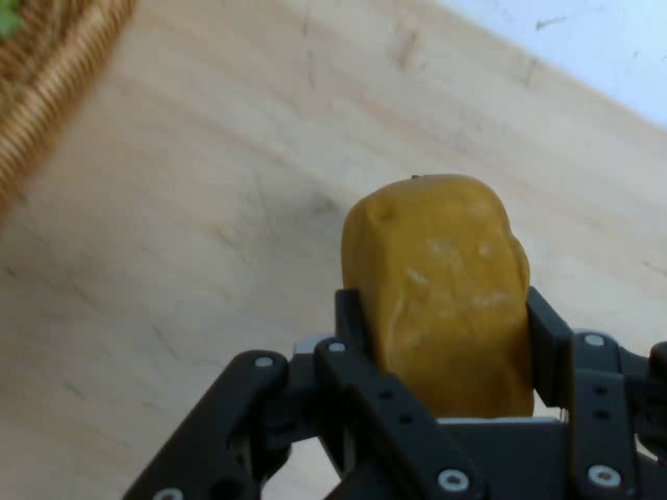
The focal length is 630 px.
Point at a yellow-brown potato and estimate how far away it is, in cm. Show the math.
Position in the image: (436, 263)
Opposite edges: (361, 299), (525, 294)
Span in pixels = √((525 − 361)² + (299 − 294)²) = 164 px
Physical span ≈ 4.5 cm
Depth = focal length × physical span / span in pixels = 630 × 4.5 / 164 = 17.3 cm
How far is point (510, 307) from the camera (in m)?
0.167
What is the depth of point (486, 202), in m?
0.181
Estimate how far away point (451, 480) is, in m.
0.094
